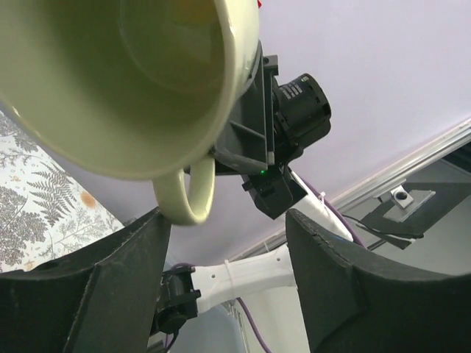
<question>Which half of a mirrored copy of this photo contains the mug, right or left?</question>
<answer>right</answer>
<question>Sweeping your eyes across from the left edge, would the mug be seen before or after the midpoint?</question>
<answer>before</answer>
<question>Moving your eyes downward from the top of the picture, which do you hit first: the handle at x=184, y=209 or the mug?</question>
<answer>the mug</answer>
